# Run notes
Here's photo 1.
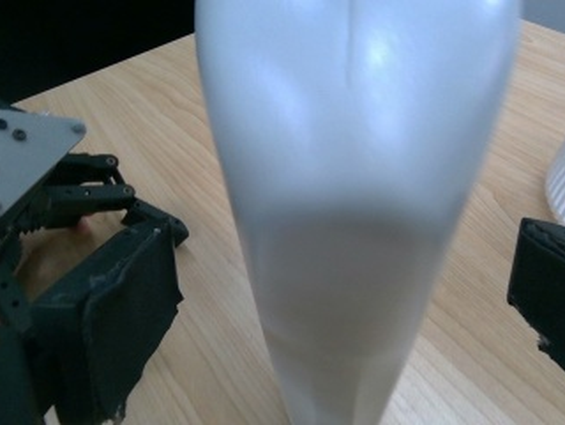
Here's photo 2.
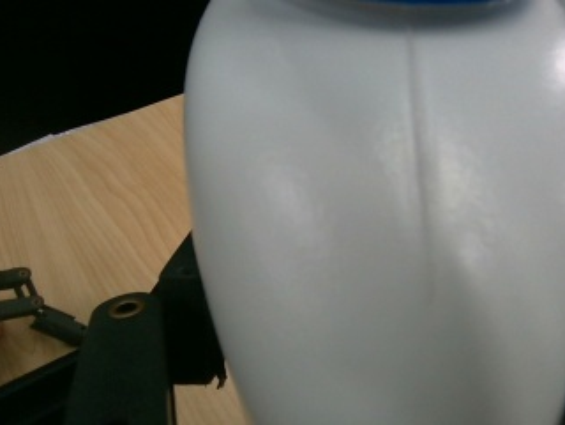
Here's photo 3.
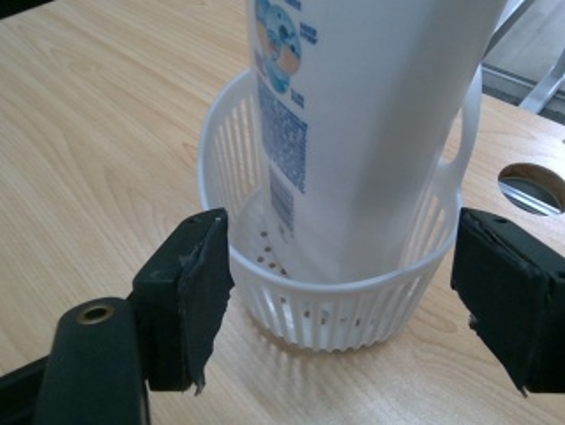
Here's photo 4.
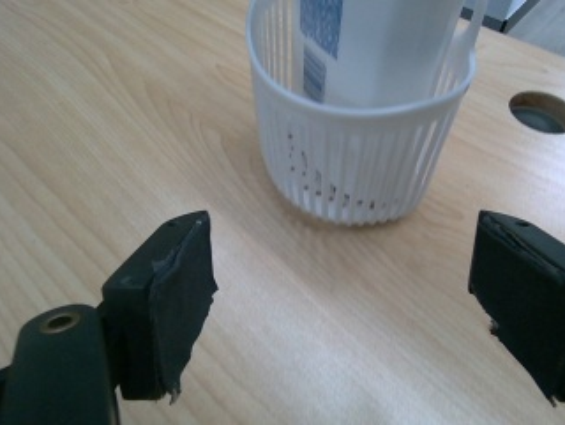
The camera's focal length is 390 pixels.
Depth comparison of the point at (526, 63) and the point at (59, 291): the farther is the point at (526, 63).
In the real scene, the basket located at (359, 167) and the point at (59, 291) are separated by 6.6in, point to point.
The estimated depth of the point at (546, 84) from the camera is 11.6in.
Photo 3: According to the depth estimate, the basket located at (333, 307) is 5.3in from the camera.
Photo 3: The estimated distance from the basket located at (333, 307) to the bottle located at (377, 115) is 2.6in.
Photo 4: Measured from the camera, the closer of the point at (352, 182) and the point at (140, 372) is the point at (140, 372).
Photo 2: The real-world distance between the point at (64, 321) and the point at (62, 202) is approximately 6.4in.
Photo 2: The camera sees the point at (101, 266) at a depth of 13.9in.
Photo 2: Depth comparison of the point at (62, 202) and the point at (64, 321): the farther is the point at (62, 202).
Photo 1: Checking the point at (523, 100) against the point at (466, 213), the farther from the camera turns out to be the point at (523, 100).
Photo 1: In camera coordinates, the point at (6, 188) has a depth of 6.3in.
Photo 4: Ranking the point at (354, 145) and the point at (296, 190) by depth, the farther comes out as the point at (296, 190).
